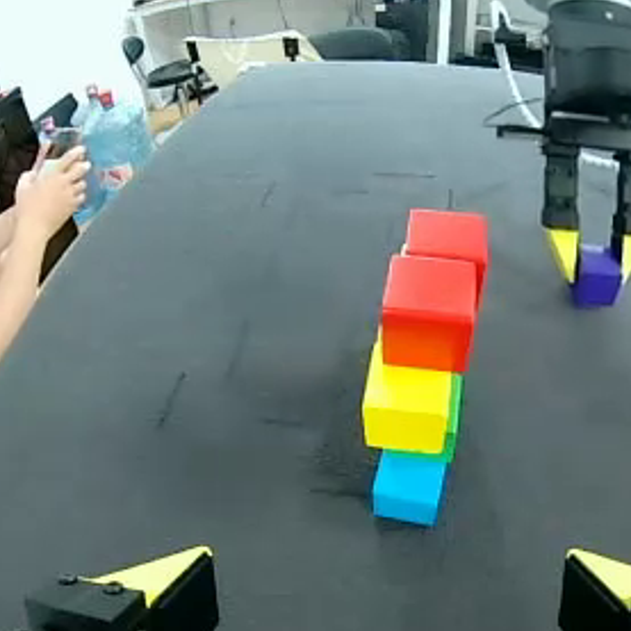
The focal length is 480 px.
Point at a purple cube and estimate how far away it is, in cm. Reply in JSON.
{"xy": [600, 274], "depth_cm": 28.9}
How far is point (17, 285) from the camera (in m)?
0.54
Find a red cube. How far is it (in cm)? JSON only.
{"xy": [427, 315], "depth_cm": 15.7}
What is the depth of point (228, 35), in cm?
251.0
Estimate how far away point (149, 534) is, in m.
0.23
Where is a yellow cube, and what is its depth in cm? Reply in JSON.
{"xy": [406, 399], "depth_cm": 17.0}
